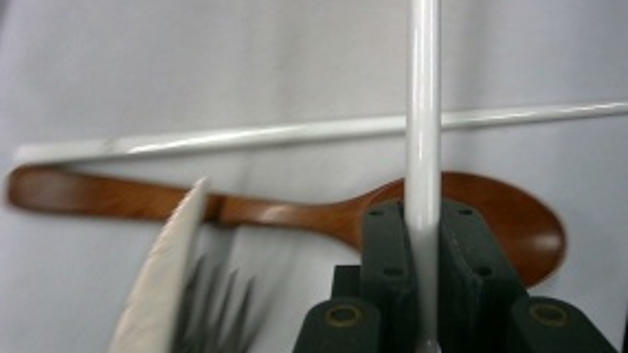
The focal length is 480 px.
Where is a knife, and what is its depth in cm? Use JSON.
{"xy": [139, 351], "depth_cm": 14.1}
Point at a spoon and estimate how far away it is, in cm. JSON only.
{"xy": [49, 189], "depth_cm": 15.9}
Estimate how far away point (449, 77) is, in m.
0.173
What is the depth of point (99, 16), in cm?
17.1
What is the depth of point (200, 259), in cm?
16.0
